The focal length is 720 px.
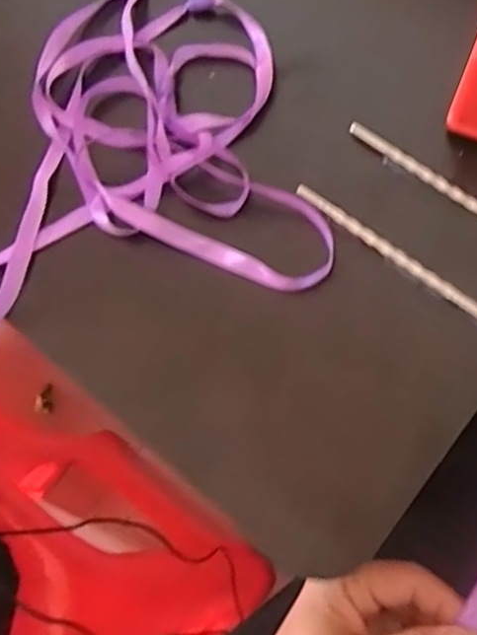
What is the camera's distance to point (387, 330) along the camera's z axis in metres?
0.361

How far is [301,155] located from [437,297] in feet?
0.428

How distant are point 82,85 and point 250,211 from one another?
13.8 cm

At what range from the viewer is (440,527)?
1.969ft

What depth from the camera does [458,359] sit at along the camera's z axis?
13.73 inches

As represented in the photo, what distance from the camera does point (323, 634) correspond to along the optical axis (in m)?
0.346

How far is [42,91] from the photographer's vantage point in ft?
1.473

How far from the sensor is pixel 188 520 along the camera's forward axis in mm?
1163

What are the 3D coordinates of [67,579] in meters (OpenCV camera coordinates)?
(-0.149, 0.236, 0.712)

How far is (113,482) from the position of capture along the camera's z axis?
1.208 metres

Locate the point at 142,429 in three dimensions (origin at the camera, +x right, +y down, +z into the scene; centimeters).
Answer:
(-4.3, 5.2, 36.2)

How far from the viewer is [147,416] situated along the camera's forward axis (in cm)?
36.4

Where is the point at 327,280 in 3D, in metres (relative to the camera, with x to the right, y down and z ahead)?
(0.049, -0.021, 0.377)

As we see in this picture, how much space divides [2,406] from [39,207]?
34.46 inches

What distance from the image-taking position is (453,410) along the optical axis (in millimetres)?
342
